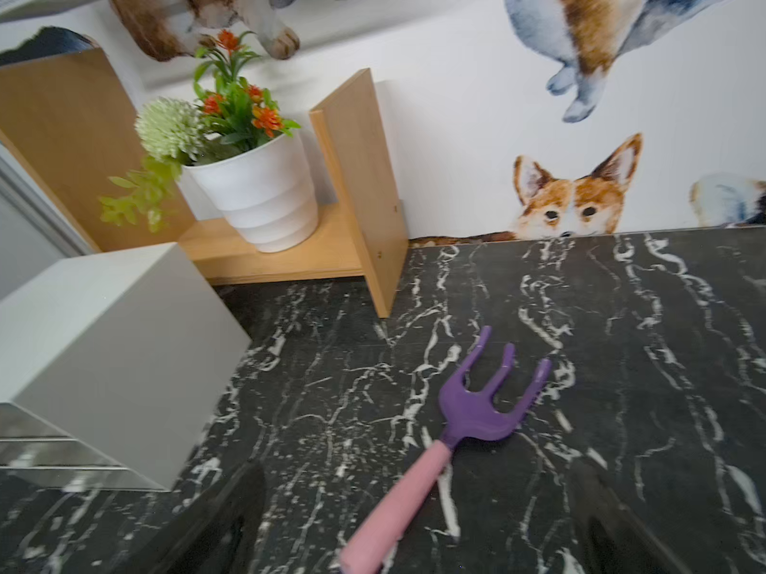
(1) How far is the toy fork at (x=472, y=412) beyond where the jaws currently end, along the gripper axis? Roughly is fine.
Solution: 6 in or so.
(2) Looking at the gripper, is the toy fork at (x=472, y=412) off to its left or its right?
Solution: Right.
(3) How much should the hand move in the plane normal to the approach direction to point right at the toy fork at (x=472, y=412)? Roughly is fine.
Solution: It's 2 in to the right and 5 in down in the gripper's frame.
